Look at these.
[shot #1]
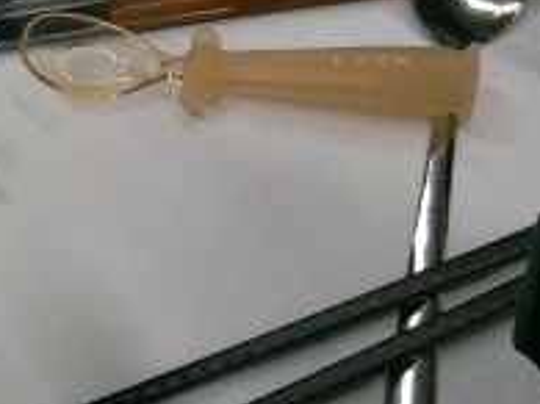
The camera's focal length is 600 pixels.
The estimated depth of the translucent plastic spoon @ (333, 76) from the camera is 16.4 cm.
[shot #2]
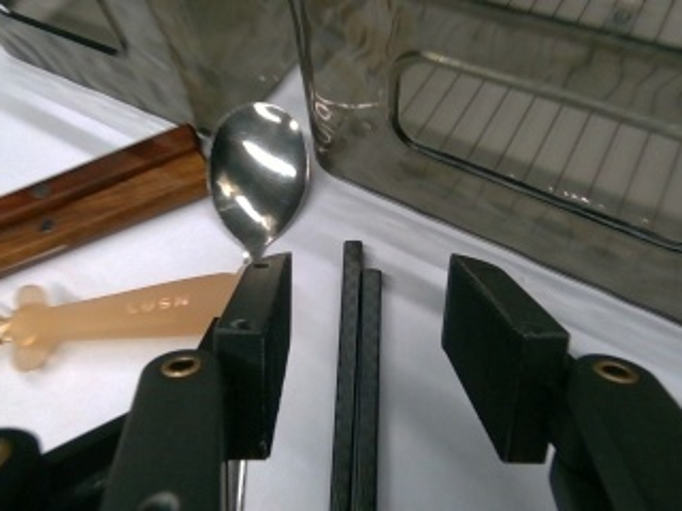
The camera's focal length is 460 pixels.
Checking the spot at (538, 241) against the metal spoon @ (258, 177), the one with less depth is the spot at (538, 241).
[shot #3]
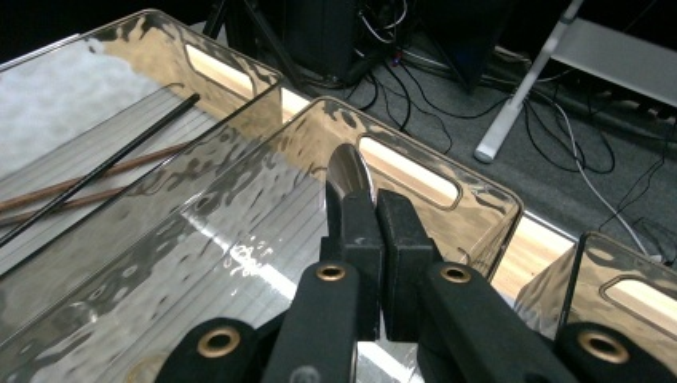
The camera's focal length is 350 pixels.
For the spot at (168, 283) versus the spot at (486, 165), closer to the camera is the spot at (168, 283).
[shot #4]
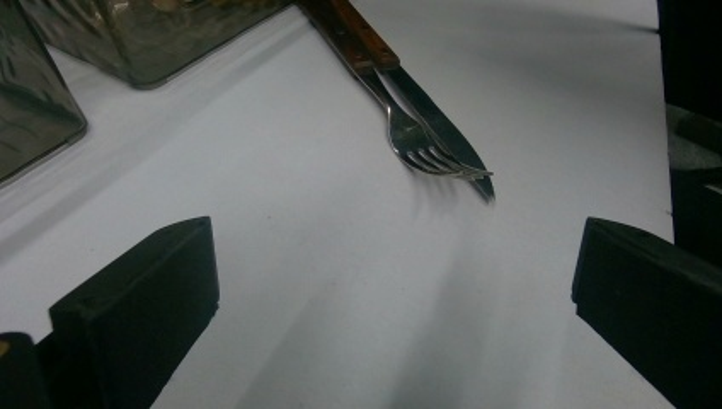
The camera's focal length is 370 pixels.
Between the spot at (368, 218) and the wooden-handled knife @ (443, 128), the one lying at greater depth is the wooden-handled knife @ (443, 128).
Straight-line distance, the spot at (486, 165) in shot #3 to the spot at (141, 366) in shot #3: 127.1 cm.
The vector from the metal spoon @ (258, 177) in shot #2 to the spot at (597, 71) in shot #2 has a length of 10.5 cm.
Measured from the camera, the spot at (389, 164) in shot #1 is 16.4 cm away.
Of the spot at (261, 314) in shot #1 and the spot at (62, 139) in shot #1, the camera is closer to the spot at (261, 314) in shot #1.
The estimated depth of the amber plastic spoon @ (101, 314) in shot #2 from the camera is 13.7 cm.
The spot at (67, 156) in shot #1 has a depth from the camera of 16.5 cm.
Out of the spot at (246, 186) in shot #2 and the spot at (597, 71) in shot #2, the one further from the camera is the spot at (246, 186) in shot #2.
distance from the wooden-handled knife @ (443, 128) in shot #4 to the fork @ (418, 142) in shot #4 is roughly 1.8 cm
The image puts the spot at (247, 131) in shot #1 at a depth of 17.0 cm.
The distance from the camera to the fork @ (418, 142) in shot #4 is 18.9 cm.
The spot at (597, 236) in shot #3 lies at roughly 19.5 cm from the camera.
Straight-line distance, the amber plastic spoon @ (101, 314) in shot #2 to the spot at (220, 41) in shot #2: 9.8 cm.
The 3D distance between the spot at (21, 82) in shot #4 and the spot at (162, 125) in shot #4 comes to 5.2 cm.
